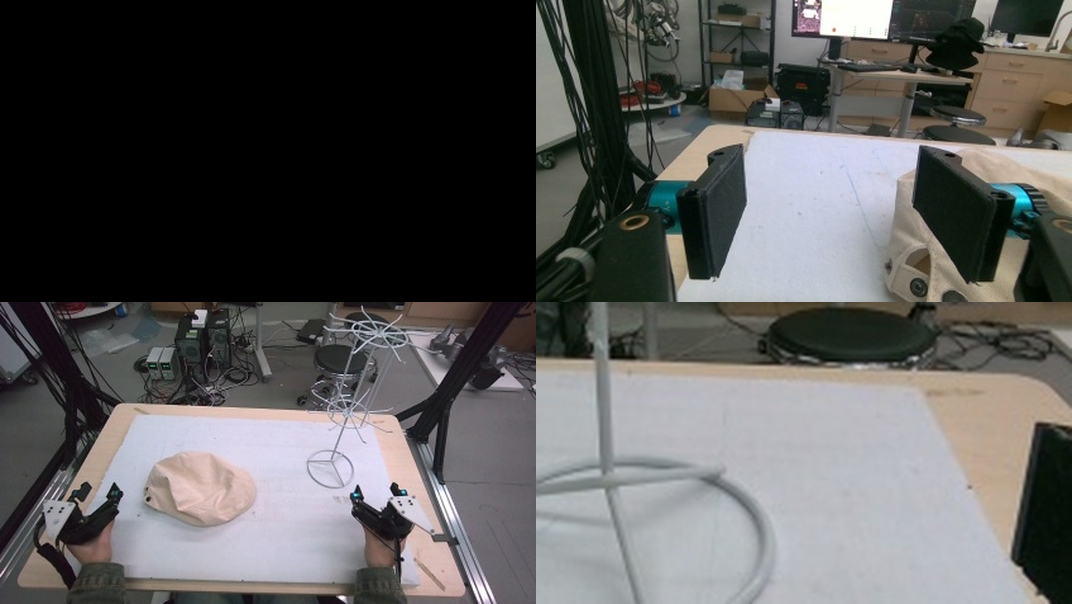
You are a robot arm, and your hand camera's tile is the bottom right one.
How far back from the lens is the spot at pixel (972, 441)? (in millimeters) ~412 mm
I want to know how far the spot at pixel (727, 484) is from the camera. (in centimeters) ~30.3 cm
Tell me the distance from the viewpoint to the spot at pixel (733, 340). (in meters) ~2.443 m
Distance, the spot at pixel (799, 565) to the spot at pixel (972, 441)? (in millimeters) ~189 mm
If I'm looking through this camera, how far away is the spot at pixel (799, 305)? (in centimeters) ~264.2 cm
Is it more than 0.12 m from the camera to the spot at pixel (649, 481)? yes
